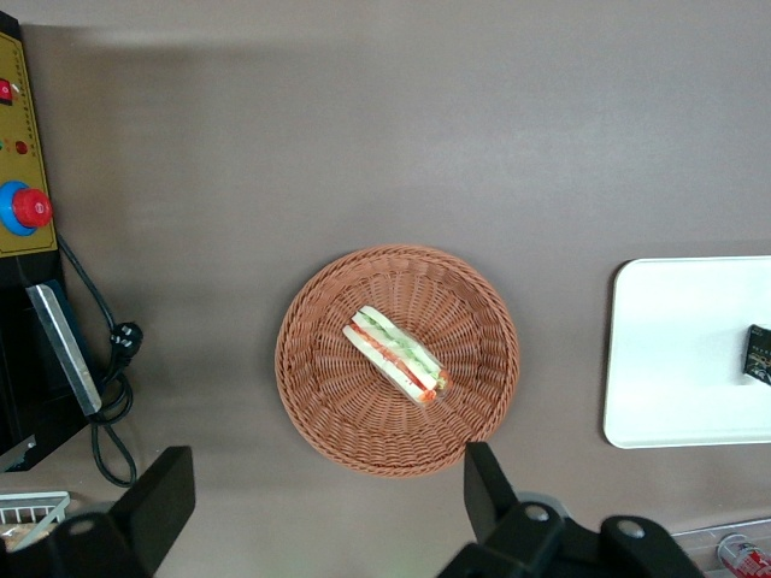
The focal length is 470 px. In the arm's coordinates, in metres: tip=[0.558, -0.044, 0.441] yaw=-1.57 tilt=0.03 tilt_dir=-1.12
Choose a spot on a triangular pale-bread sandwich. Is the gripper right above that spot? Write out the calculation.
Triangular pale-bread sandwich: at (399, 354)
Going straight down, the gripper lands at: (368, 284)
Error right in the image: about 0.033 m
Error up in the image: about -0.067 m
Image right, in the arm's axes = (cos(yaw), sin(yaw)) = (cos(-1.57), sin(-1.57)) = (0.001, -1.000)
Image up, in the arm's axes = (-sin(yaw), cos(yaw)) = (1.000, 0.001)
Move = error right * image right + error up * image up = 0.033 * (0.001, -1.000) + (-0.067) * (1.000, 0.001) = (-0.067, -0.033) m
Goal = tip + move = (0.558, -0.044) + (-0.067, -0.033) = (0.491, -0.077) m
Length of the move = sqrt((-0.067)^2 + (-0.033)^2) = 0.075 m
Lined up (within 0.02 m)? 0.075 >= 0.02, so no
